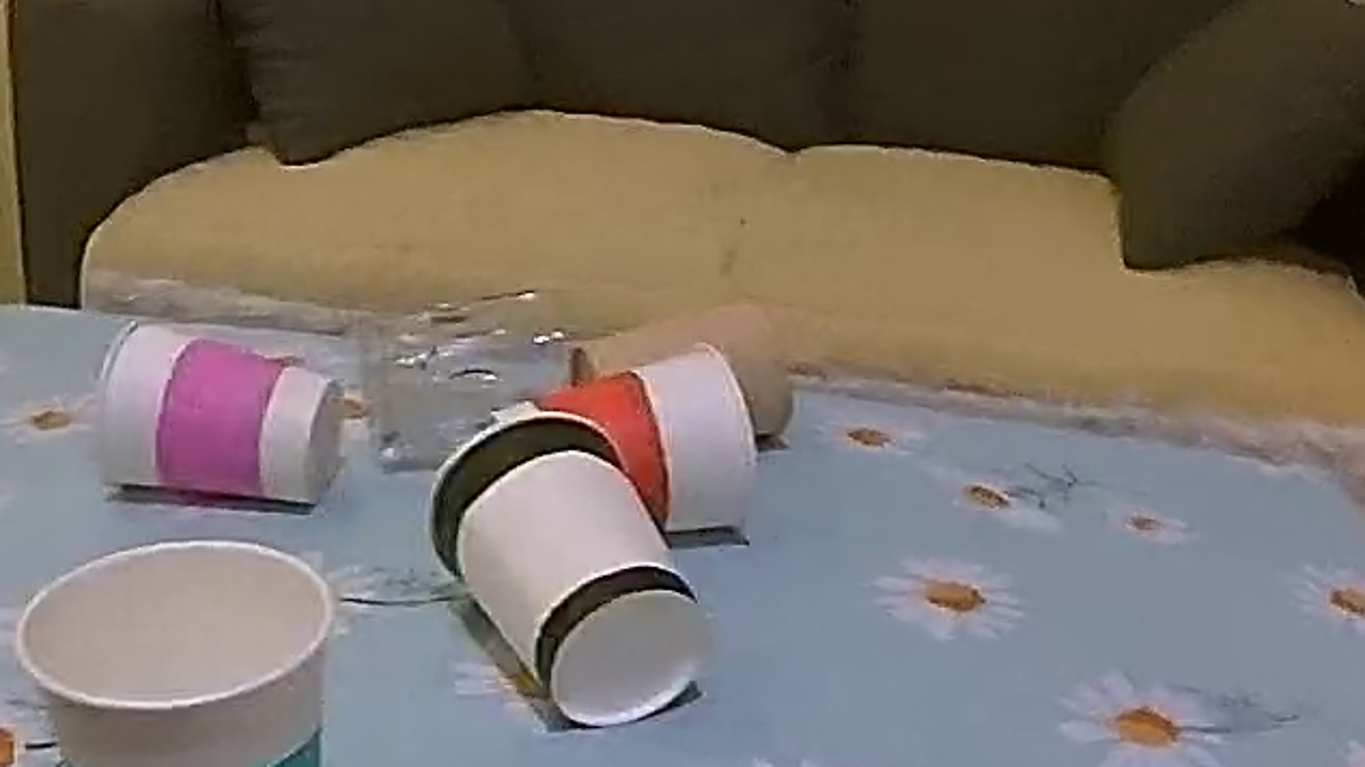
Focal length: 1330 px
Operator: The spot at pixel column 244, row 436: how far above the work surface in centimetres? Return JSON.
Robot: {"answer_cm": 3.7}
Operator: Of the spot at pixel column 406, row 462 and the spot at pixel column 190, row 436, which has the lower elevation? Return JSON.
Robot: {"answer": "spot at pixel column 406, row 462"}
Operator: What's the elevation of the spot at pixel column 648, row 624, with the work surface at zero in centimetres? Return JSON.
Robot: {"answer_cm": 3.6}
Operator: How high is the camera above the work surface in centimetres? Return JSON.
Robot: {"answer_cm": 24.6}
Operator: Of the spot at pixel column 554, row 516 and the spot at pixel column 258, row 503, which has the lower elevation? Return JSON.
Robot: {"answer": "spot at pixel column 258, row 503"}
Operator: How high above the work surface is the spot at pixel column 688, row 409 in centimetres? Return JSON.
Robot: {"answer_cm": 5.8}
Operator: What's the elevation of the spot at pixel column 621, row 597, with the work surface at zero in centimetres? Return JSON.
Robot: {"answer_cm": 4.8}
